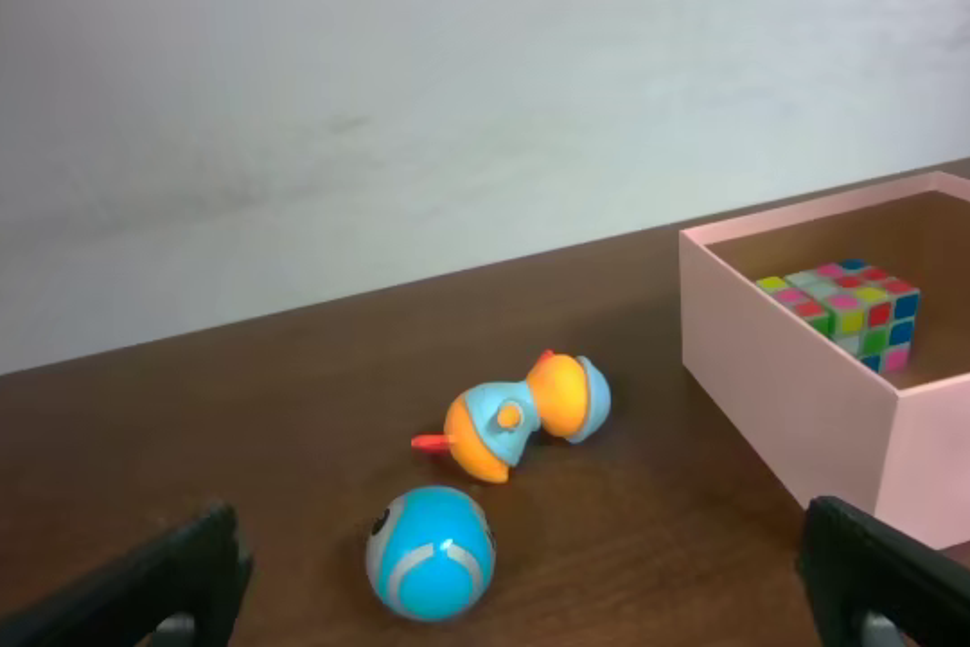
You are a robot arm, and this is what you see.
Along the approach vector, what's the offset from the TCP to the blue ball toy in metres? 0.113 metres
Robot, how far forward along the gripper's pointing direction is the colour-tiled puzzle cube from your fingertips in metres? 0.248 metres
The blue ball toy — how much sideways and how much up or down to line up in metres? Left 0.040 metres / down 0.121 metres
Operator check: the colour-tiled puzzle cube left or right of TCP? Right
